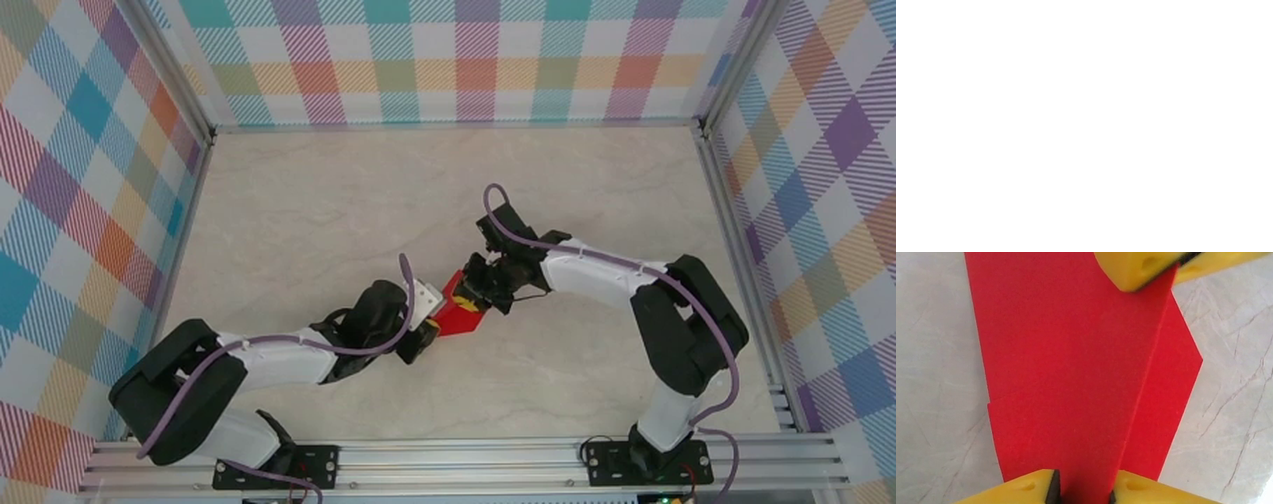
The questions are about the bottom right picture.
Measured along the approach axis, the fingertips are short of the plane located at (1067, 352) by 5 centimeters.
